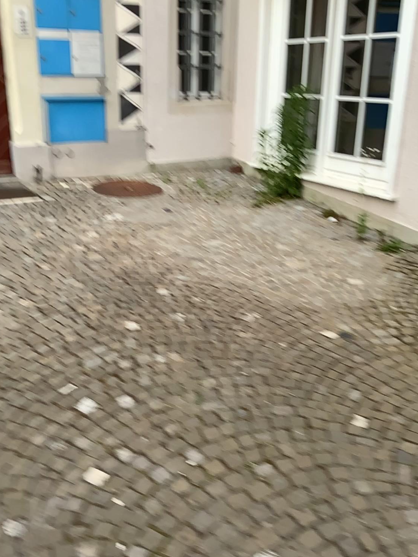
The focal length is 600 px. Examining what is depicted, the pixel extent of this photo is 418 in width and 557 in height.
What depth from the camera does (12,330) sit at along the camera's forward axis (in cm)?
311

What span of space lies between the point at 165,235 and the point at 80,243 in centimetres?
66

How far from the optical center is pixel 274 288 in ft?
12.5

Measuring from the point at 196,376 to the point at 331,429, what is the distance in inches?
26.6

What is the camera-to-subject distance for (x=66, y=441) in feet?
7.69

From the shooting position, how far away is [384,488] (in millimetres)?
2180

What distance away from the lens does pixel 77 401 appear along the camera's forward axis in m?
2.58

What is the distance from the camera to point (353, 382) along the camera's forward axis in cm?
286

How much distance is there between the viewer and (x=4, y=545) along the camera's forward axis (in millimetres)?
1855

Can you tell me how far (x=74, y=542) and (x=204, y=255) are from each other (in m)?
2.62

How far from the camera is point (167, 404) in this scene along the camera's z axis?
260 centimetres

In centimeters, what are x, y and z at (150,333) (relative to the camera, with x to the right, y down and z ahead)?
(-31, 29, 316)

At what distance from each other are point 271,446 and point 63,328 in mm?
1347

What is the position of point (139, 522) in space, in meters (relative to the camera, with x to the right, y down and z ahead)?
(-0.23, 0.82, 1.97)

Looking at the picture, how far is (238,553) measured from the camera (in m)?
1.88

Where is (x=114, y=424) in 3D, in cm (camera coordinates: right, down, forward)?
(-39, 60, 246)

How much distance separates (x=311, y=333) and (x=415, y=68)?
230cm
